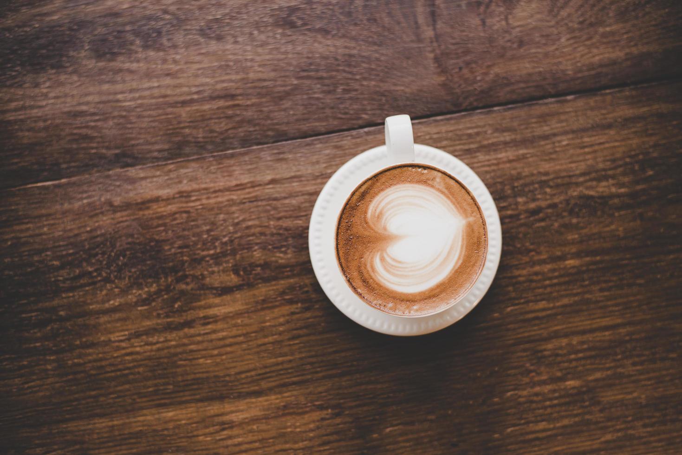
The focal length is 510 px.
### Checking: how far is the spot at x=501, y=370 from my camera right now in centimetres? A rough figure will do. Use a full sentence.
The spot at x=501, y=370 has a depth from the camera of 39 cm.

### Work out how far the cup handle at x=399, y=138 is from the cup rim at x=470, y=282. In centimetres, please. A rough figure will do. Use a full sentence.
Measured point to point, the cup handle at x=399, y=138 and the cup rim at x=470, y=282 are 10 cm apart.

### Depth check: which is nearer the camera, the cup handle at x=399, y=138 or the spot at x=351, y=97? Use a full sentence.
Of the cup handle at x=399, y=138 and the spot at x=351, y=97, the one in front from the camera's view is the cup handle at x=399, y=138.

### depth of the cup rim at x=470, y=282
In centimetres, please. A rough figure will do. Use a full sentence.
In camera coordinates, the cup rim at x=470, y=282 has a depth of 32 cm.

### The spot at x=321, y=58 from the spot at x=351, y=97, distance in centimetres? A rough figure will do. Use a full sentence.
Taking depth into account, the spot at x=321, y=58 and the spot at x=351, y=97 are 4 cm apart.

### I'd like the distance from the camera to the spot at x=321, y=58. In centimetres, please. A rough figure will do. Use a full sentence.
The distance between the lens and the spot at x=321, y=58 is 39 cm.

